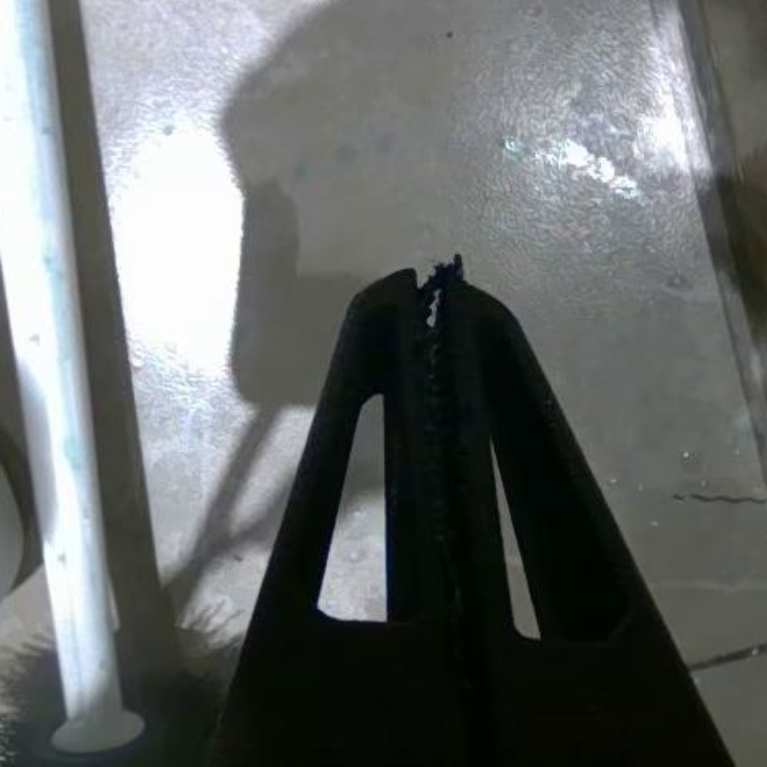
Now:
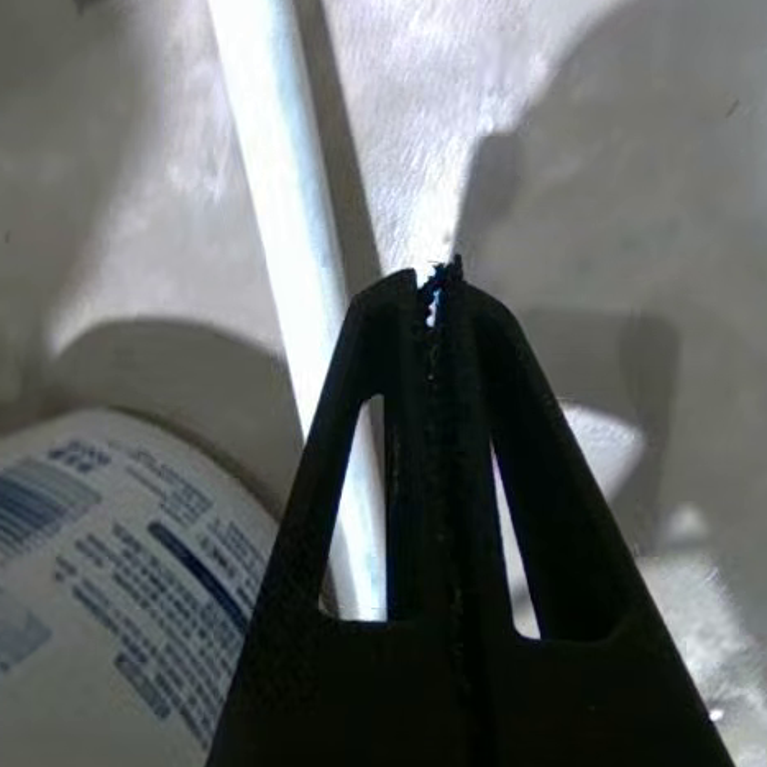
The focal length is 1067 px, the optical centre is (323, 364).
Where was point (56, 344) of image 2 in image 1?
out of view
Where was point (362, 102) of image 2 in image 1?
out of view
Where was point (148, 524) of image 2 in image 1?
out of view
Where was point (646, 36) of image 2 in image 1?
out of view
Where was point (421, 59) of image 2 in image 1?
out of view
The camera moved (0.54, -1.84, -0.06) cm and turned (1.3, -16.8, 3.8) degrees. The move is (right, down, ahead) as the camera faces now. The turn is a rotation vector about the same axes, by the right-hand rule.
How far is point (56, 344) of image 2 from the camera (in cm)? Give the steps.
In image 1: out of view, so can't triangulate
Depth ≈ 27.2 cm
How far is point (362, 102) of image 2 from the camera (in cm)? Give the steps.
In image 1: out of view, so can't triangulate
Depth ≈ 23.8 cm
